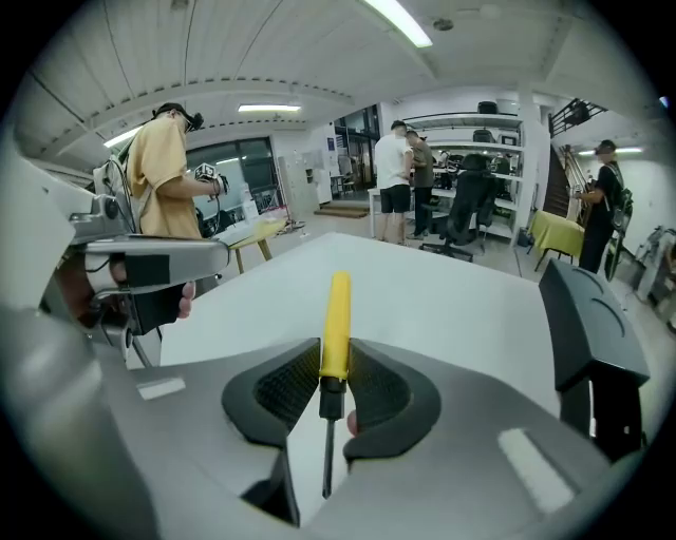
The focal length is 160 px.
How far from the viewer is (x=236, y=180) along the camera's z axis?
3595 millimetres

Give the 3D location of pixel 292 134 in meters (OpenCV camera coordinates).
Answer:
(-1.363, -3.944, 3.842)

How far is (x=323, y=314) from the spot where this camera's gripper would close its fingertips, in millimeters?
163

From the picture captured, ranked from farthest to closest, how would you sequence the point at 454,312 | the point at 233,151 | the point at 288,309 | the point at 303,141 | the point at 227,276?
the point at 303,141
the point at 233,151
the point at 227,276
the point at 288,309
the point at 454,312

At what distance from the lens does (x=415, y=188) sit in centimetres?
192.8

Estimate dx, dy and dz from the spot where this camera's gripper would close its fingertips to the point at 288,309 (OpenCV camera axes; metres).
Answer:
(-0.084, 0.028, 0.177)

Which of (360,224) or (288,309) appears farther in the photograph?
(360,224)

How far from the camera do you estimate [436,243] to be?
83.95 inches

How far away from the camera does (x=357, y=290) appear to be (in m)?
0.31

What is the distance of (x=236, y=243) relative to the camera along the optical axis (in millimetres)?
897

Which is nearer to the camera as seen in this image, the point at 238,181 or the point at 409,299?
the point at 409,299

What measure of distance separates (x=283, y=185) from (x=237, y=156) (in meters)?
1.56

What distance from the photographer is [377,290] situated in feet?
0.98

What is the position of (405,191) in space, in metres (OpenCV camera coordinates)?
(0.790, -0.883, 1.686)

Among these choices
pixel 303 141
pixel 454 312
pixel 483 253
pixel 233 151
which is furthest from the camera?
pixel 303 141

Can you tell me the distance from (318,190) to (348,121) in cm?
332.3

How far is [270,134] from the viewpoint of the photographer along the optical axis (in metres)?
3.49

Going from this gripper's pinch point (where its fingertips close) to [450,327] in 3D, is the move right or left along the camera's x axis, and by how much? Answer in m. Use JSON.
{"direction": "right", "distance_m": 0.177}

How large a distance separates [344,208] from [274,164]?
8.222ft

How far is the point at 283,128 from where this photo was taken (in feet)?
11.73

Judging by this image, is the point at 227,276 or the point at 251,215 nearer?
the point at 227,276

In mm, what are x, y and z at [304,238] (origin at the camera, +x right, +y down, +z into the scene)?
(-632, -527, 2975)

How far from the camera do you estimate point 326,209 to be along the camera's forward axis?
14.681 feet

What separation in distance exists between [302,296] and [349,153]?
657.6 cm

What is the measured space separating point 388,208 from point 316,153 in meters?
3.90

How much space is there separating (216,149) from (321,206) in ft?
11.37

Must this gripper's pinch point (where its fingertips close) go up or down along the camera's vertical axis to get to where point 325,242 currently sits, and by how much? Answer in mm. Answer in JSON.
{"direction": "up", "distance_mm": 134}
